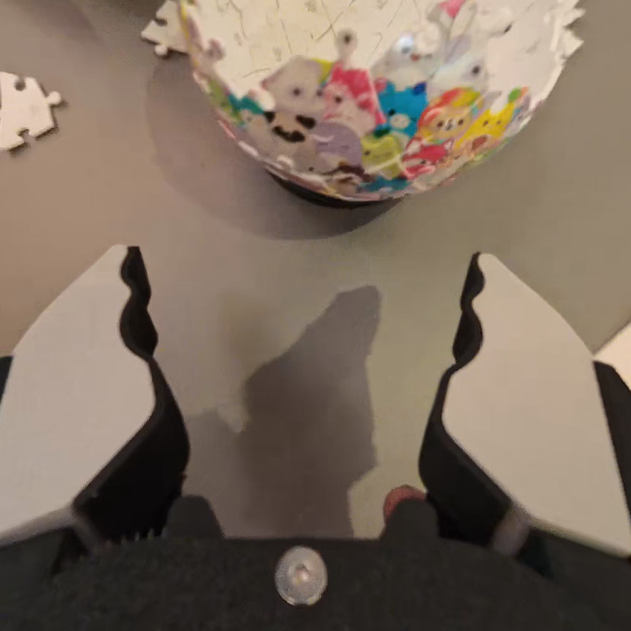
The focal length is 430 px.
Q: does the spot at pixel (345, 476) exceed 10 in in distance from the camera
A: no
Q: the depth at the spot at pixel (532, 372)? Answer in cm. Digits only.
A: 8.4
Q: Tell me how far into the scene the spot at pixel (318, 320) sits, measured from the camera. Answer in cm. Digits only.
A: 19.2
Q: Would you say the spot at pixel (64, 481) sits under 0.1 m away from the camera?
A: yes
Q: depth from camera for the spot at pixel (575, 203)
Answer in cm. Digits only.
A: 21.0
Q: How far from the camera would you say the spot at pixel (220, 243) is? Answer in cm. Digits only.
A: 19.3
